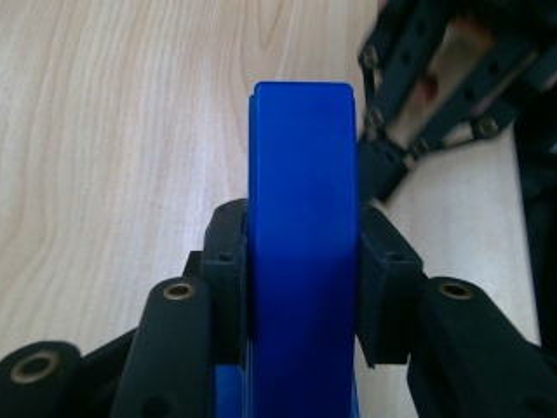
Prompt: Length of the straight line joining the spot at (430, 321) and the spot at (37, 169) in cm?
Response: Approximately 19.3 centimeters.

Prompt: Along the viewing direction, how far away is the spot at (300, 222) in cm?
Response: Approximately 7.2 centimeters.

Prompt: Taking the spot at (430, 321) as the closer one, how much farther is the spot at (4, 230) in cm?
Response: Approximately 10.9 centimeters.

Prompt: From this vantage point, how far off is the spot at (390, 399) in cm?
Response: Approximately 15.7 centimeters.

Prompt: Guess how far the spot at (68, 176) is from the lens. Measure in cm.
Response: Approximately 18.2 centimeters.

Prompt: What is the depth value of the spot at (37, 169) in cm?
Response: Approximately 18.3 centimeters.

Prompt: What's the distance to the spot at (37, 148) from the camera position in cm?
Response: Approximately 18.6 centimeters.

